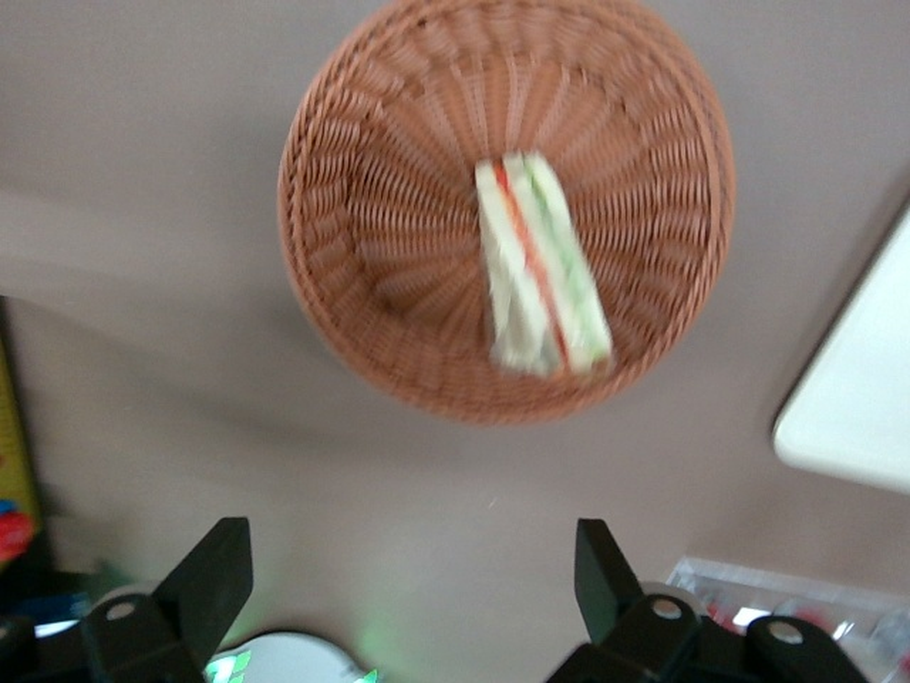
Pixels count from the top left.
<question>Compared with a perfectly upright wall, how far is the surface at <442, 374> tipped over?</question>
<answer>33°</answer>
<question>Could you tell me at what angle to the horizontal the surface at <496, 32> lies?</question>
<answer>51°</answer>
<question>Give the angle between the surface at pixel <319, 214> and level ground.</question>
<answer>62°</answer>
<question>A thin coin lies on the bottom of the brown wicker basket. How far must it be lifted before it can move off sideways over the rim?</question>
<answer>4.6 cm</answer>
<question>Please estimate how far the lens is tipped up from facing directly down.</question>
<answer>27°</answer>
